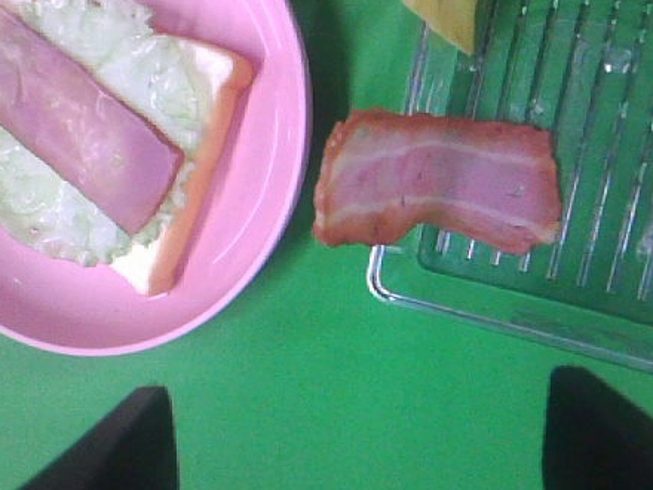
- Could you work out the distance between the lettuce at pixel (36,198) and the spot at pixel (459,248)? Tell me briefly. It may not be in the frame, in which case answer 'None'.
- From the lettuce at pixel (36,198) to the spot at pixel (459,248) it is 18.1cm.
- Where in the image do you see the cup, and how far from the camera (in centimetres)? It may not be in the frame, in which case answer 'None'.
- None
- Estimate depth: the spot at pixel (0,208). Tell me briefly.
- The range from the camera to the spot at pixel (0,208) is 33.1cm.
